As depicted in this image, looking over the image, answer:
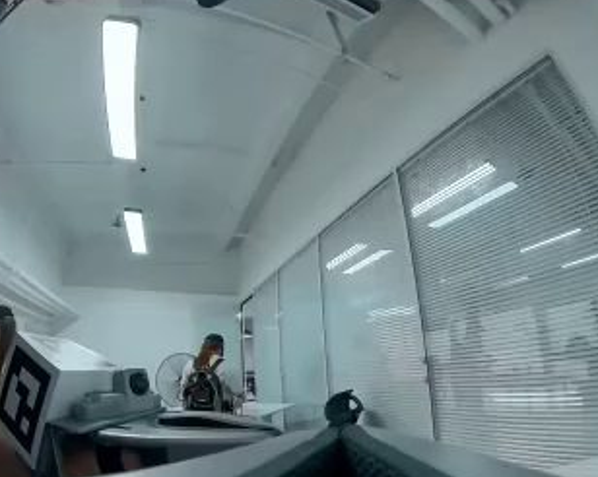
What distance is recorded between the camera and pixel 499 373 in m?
1.022

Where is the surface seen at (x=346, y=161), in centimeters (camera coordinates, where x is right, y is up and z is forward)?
(39.8, 66.7, 249.6)

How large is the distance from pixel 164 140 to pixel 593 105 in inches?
141.87

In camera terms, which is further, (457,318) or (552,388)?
(457,318)

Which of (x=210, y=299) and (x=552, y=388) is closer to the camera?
(x=552, y=388)

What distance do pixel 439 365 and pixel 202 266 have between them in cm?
496.6

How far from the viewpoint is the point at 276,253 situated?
380.8 centimetres

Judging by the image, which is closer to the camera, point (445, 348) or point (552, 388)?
point (552, 388)

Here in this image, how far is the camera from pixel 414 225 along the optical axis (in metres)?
1.687

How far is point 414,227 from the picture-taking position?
168.4cm

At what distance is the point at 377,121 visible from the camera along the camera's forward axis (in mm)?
2153

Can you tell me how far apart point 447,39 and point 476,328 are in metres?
1.758

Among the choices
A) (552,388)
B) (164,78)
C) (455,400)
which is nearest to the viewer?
(552,388)

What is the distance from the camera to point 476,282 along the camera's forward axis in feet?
4.047

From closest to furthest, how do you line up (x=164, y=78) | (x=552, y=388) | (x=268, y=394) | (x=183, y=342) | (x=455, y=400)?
(x=552, y=388) < (x=455, y=400) < (x=164, y=78) < (x=268, y=394) < (x=183, y=342)

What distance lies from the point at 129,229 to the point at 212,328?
244.2 centimetres

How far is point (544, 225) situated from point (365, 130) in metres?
1.620

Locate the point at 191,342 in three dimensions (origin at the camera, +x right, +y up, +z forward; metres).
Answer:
(-1.953, -1.796, 4.937)

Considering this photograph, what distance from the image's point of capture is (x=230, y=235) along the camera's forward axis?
5.081 metres

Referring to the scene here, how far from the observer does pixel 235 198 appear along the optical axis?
4.306m

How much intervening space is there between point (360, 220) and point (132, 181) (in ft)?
10.248

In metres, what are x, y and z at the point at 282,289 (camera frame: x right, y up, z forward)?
(-0.211, -0.630, 3.590)

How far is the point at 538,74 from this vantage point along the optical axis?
1.030 metres
